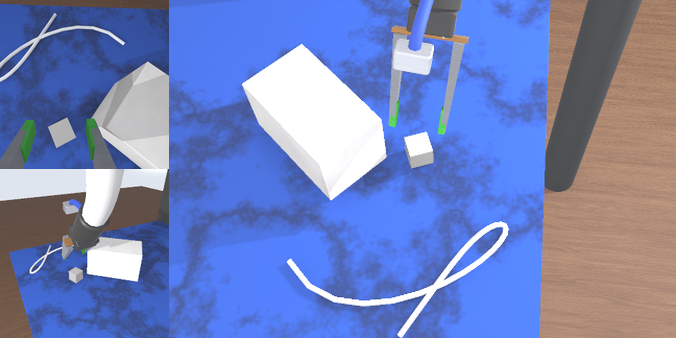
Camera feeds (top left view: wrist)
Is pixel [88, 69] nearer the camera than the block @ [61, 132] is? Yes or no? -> no
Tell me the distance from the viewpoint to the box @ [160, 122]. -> 13.3 cm
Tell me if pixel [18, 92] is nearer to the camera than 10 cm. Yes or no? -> no
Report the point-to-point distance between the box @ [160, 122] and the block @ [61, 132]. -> 12.3 cm
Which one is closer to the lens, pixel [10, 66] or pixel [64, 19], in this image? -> pixel [10, 66]
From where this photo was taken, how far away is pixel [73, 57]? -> 24.4 cm
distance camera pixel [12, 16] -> 24.5 cm
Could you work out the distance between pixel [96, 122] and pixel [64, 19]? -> 23.7 cm
